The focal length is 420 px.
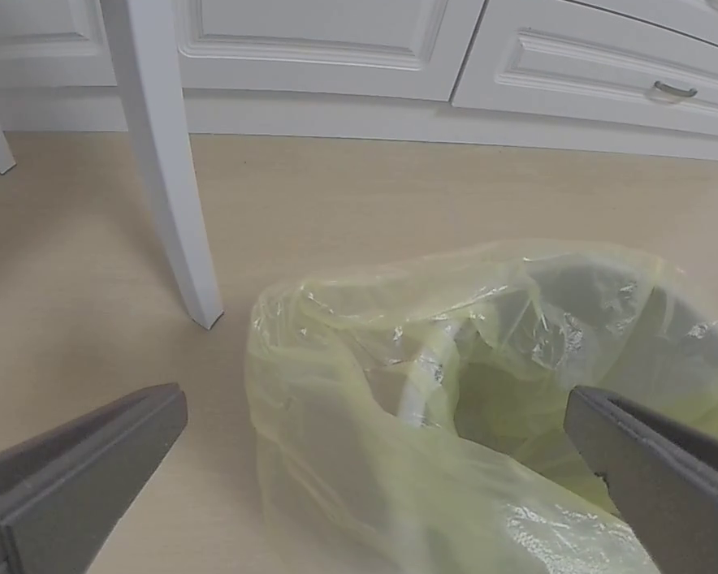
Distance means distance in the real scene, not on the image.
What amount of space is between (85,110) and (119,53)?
419 mm

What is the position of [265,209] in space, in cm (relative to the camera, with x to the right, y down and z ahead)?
(-11.5, -9.1, 50.1)

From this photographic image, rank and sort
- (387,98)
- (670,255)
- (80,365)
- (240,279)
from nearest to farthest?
(80,365) < (240,279) < (387,98) < (670,255)

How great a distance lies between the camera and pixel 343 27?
41.9cm

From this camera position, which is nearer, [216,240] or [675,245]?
[216,240]

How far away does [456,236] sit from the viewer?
0.525m

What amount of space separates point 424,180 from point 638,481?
535mm

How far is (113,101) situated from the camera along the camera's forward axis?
1.552ft

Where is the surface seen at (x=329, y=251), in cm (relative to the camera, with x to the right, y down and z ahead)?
(-3.4, -4.0, 48.4)

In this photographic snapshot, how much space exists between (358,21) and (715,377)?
1.544ft

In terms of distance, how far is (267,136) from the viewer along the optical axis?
0.564 metres

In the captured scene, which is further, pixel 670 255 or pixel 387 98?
pixel 670 255

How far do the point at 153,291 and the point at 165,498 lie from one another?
201 mm

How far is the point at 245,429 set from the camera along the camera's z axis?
37.3 centimetres

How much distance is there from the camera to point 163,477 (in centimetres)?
34.0

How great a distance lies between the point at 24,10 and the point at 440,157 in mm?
584

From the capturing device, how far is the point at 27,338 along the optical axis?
368mm

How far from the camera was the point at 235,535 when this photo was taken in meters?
0.328

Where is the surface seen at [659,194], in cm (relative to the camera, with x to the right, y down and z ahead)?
(54.8, -14.5, 65.0)

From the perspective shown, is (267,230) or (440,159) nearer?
(267,230)

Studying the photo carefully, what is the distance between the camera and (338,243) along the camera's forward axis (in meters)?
0.493

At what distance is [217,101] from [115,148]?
0.529 feet

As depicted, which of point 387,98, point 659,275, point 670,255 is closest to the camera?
point 659,275
